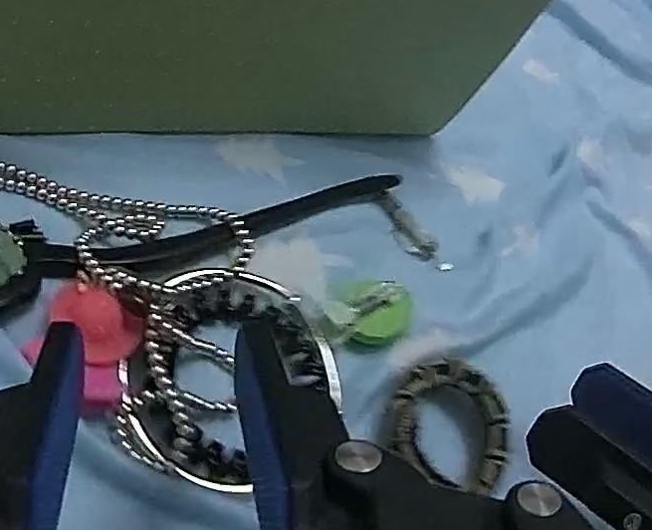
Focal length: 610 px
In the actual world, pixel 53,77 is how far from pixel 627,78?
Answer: 20.9in
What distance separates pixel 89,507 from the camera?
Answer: 5.0in
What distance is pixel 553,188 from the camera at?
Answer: 11.9in
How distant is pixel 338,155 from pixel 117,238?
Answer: 4.0in
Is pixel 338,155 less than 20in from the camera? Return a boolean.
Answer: true
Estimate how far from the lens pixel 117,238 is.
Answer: 6.6in
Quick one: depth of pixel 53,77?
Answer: 6.0in
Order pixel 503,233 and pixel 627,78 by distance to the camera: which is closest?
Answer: pixel 503,233
